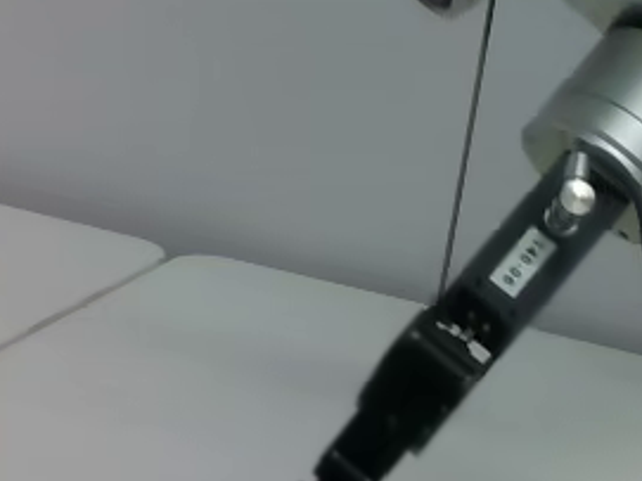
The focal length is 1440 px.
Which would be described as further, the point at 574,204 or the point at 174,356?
the point at 174,356

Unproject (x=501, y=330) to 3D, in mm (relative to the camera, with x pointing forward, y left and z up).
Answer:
(464, -58, -29)

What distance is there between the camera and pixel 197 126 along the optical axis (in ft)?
2.997

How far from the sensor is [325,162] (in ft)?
2.934

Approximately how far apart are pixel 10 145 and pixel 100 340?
10.24 inches

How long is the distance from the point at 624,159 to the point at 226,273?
1.438 ft

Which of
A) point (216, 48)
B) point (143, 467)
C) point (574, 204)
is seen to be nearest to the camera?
point (574, 204)

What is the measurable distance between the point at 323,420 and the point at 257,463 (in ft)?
0.202

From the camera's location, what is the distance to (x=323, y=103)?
886mm

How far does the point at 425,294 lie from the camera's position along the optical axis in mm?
895

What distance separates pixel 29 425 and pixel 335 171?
32.0 centimetres

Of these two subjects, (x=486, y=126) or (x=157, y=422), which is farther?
(x=486, y=126)

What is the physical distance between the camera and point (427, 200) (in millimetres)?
880

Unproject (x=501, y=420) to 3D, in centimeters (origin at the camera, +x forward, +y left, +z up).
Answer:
(71.4, -8.9, -8.9)

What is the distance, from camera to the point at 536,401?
0.742 m

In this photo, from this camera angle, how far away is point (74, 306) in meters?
0.778

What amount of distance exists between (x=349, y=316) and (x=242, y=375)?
12.6 centimetres

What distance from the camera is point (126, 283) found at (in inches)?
32.75

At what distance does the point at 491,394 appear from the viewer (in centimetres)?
74.5

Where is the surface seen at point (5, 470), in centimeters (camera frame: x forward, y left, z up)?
(58.7, 12.6, -9.2)

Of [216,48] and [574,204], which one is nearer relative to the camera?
[574,204]

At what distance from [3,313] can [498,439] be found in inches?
10.35

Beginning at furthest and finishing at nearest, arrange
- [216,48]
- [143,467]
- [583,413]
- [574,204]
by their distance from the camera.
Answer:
[216,48] > [583,413] > [143,467] > [574,204]
